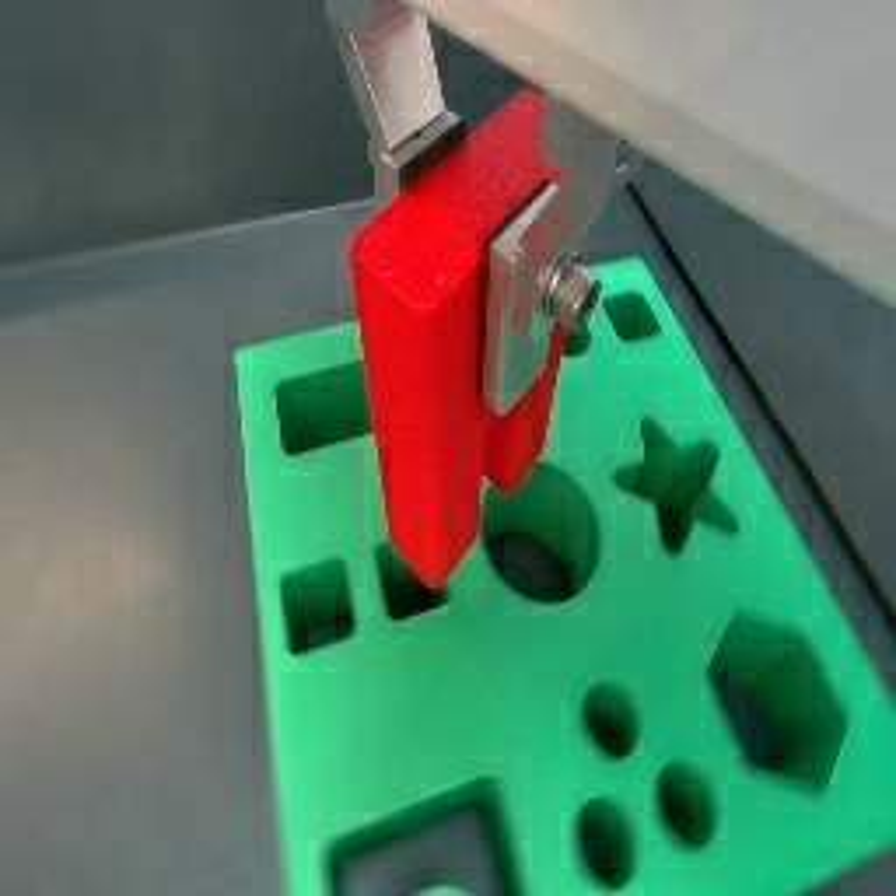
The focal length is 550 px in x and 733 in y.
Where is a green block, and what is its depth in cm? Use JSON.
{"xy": [638, 677], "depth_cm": 20.8}
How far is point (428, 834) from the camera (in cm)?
22.2
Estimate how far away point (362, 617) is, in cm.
21.2
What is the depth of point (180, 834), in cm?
21.8
